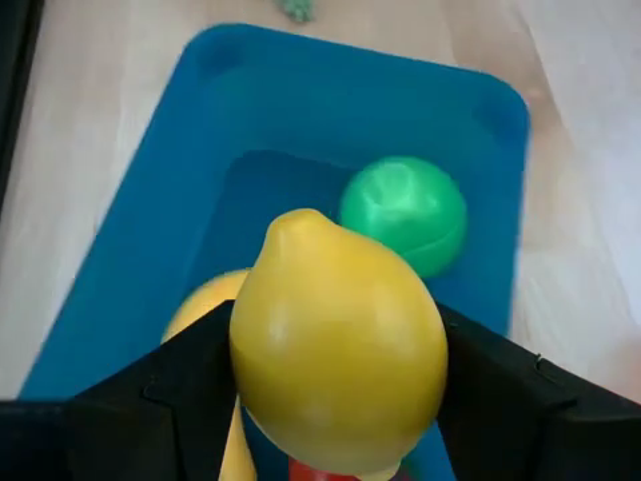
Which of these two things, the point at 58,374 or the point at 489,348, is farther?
the point at 58,374

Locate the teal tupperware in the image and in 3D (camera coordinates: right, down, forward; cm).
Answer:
[480,114], at (5.9, -4.7, 16.4)

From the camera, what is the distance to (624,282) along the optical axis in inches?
8.00

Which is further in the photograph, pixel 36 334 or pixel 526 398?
pixel 36 334

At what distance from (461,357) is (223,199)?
0.492ft

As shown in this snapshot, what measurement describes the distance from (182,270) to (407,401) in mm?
129

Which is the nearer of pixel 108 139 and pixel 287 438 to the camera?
pixel 287 438

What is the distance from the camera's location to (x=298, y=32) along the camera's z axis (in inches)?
10.05

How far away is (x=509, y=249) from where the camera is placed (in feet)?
0.469

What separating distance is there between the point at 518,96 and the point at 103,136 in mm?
193

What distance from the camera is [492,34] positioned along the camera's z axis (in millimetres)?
261

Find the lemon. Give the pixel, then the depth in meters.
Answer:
[338,344], 0.070 meters

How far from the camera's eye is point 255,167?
213 mm

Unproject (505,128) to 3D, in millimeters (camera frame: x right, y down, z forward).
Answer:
(67, -41, 162)

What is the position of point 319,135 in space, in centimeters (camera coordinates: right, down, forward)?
(-0.1, -4.8, 19.8)

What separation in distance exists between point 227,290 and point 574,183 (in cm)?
17.9

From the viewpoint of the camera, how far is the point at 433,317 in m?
0.079

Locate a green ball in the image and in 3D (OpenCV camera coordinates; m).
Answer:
(403,213), at (0.030, -0.010, 0.162)

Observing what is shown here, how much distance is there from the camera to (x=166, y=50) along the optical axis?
24.5 centimetres

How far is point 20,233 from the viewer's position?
0.195 metres
